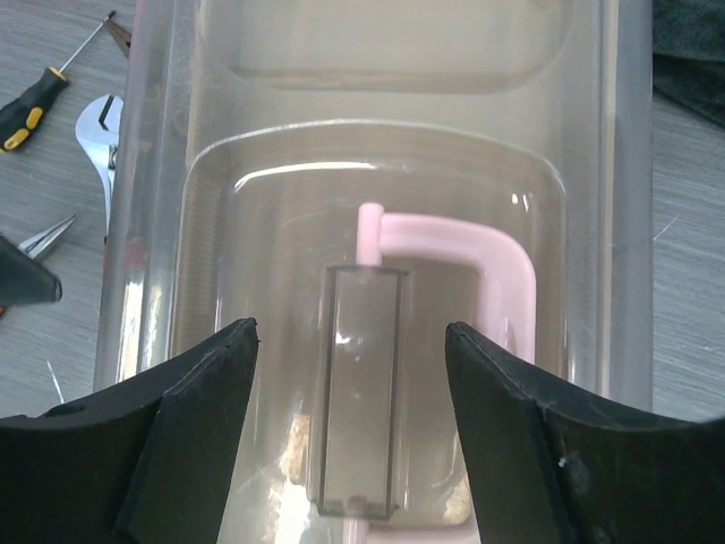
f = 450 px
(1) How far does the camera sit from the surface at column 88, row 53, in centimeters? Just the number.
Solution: 39.3
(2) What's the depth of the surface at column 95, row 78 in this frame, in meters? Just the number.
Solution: 0.391
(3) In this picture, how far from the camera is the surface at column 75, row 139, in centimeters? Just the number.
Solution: 38.8
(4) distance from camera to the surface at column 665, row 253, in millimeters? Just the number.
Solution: 345
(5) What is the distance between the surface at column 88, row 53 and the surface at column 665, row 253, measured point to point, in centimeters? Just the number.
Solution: 51.6
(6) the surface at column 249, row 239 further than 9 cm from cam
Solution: yes
